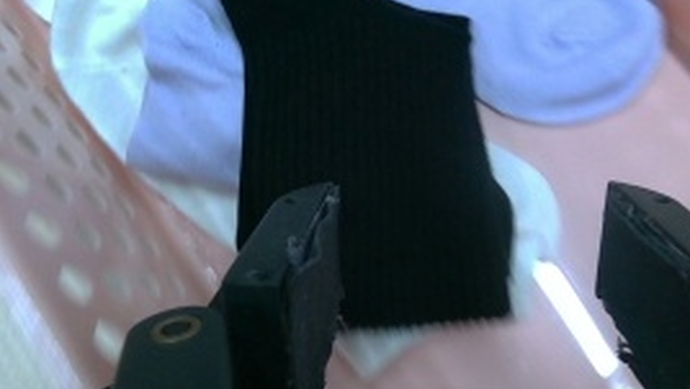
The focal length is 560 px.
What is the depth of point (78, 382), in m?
0.105
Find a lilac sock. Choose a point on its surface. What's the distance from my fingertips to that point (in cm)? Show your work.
Where the fingertips would meet: at (465, 225), depth ~ 11.2 cm
Lilac sock: at (184, 140), depth ~ 18.2 cm
Forward = object depth - fingertip depth = 18.2 - 11.2 = 7.0 cm
Right of the fingertips ~ -8.6 cm
Down from the fingertips ~ -2.3 cm
Straight-line distance = sqrt(forward**2 + right**2 + down**2) = sqrt(7.0**2 + (-8.6)**2 + (-2.3)**2) = 11.3 cm
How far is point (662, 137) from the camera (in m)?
0.199
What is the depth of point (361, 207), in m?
0.175
